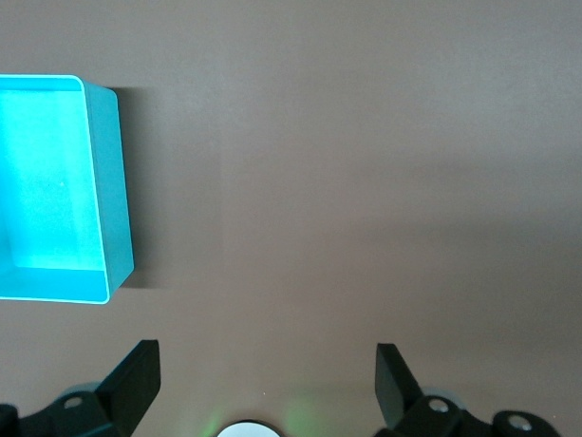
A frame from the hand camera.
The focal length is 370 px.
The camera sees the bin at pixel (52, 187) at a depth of 0.609 meters.
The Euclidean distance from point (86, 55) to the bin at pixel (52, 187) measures 0.221 meters.
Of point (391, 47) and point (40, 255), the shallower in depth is point (391, 47).
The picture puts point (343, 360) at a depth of 0.660 meters.
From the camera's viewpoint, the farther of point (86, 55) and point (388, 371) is point (86, 55).
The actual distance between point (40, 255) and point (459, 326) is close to 0.742 meters.
